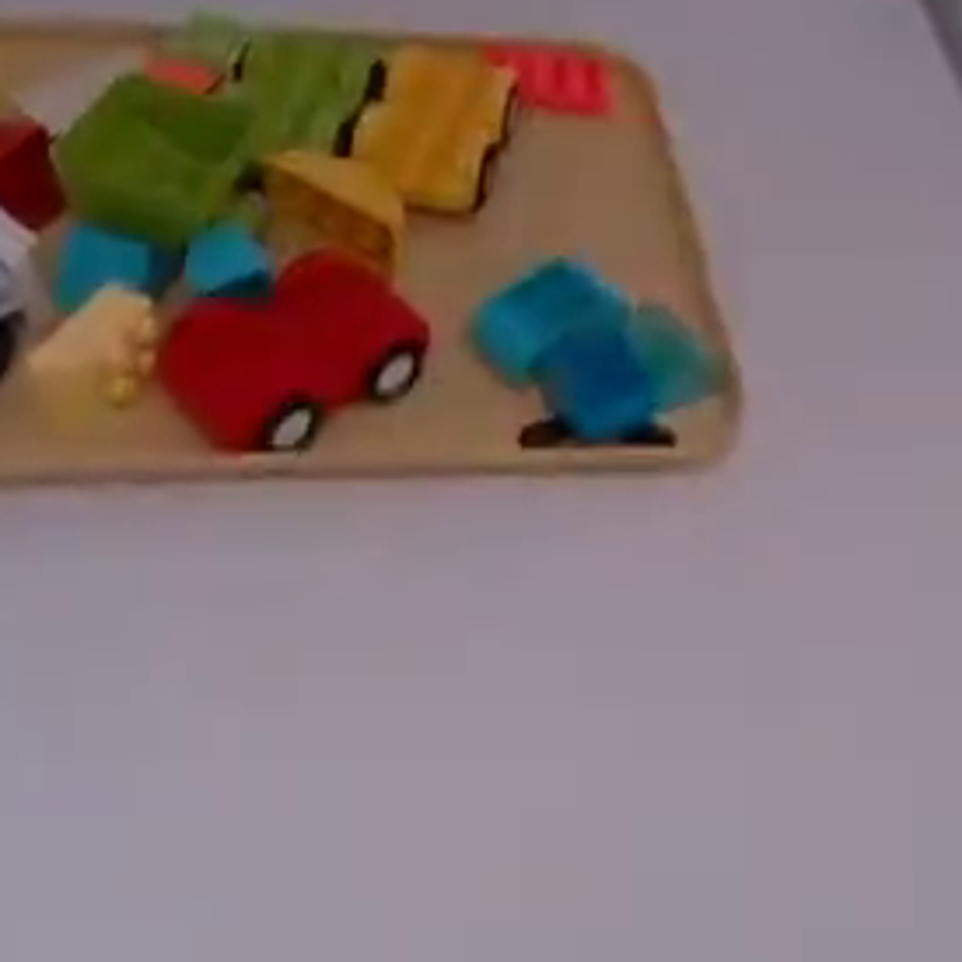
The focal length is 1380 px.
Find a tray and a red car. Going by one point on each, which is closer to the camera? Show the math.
Tray: pixel (589, 190), depth: about 62.4 cm
Red car: pixel (253, 372), depth: about 48.9 cm
Depths: 48.9 < 62.4
Closer: red car
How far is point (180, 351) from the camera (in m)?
0.494
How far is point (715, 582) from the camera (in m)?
0.498
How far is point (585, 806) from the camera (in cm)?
43.5
